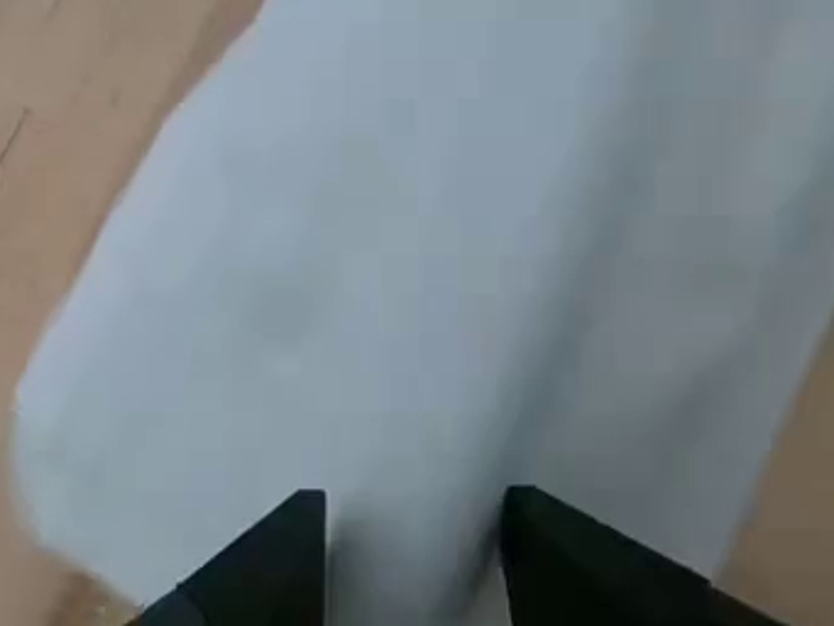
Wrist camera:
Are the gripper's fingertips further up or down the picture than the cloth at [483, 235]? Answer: down
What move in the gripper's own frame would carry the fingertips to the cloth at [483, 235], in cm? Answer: right 1.6 cm; up 3.1 cm; forward 5.5 cm
